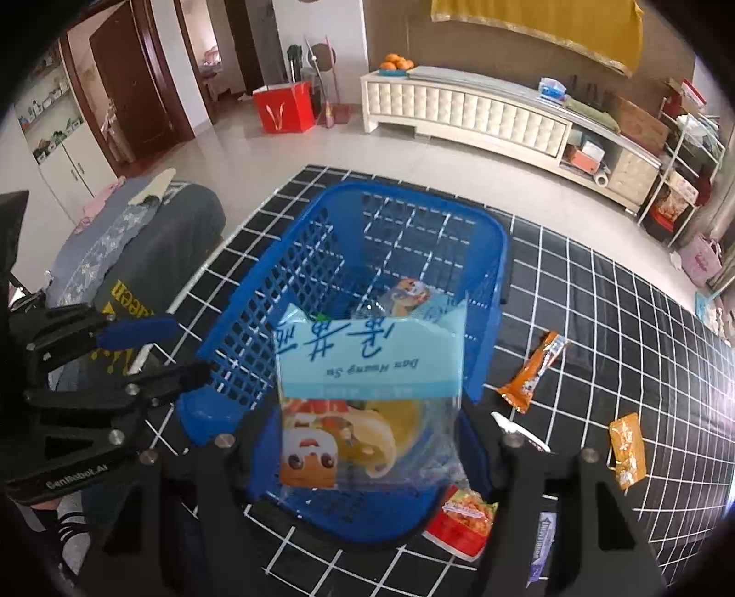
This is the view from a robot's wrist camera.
Compute the depth of pixel column 458, row 87 in camera coordinates. (in cm) A rough figure will do. 100 centimeters.
is pixel column 428, row 121 more distant from the lens than pixel column 153, row 428
(Y/N) Y.
Looking at this photo, what's the depth of pixel column 310, row 134? (in cm) A rough figure will do. 152 centimeters.
Which one is deeper in the image, pixel column 231, row 117 or pixel column 332, row 371? Pixel column 231, row 117.
